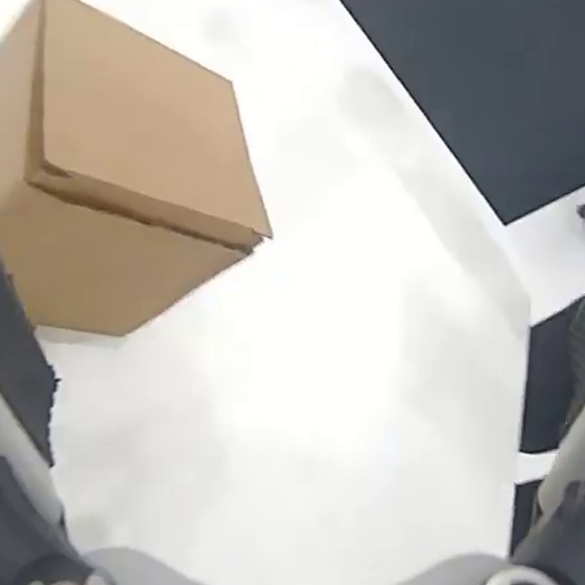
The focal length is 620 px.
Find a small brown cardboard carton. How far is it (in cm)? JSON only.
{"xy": [100, 153], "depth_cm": 17.2}
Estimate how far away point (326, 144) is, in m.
0.460
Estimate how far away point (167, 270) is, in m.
0.209
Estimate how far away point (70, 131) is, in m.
0.169
